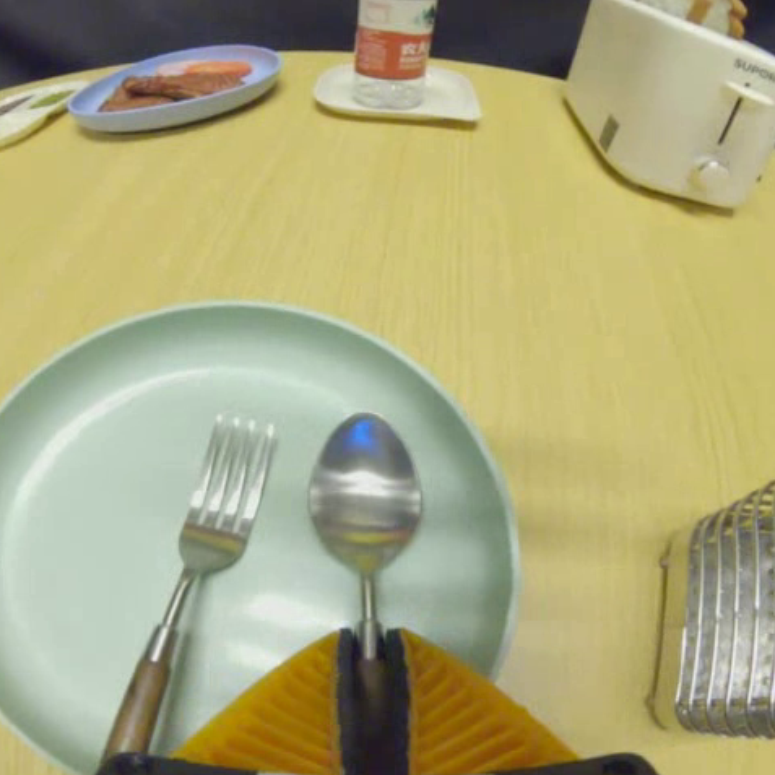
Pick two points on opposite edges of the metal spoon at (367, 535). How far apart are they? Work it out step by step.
Physical size ≈ 3.2 cm
Edges: (329, 550), (420, 515)
Size in the image = √((420 - 329)² + (550 - 515)²) = 97 px
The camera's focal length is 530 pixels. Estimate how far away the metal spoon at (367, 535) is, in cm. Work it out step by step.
Depth = focal length × physical size / size in the image = 530 × 3.2 / 97 = 17.5 cm
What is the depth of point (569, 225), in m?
0.292
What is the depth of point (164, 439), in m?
0.184
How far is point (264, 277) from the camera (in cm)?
24.6
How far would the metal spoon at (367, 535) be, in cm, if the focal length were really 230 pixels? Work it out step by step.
Depth = focal length × physical size / size in the image = 230 × 3.2 / 97 = 7.6 cm
